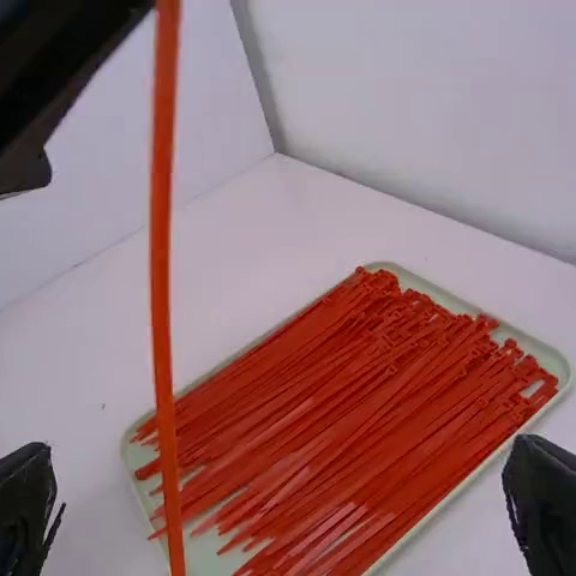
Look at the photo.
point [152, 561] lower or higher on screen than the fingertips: lower
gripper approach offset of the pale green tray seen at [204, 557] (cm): 17.7
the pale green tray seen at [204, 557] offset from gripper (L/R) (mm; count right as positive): -63
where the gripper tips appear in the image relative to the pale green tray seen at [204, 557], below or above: above
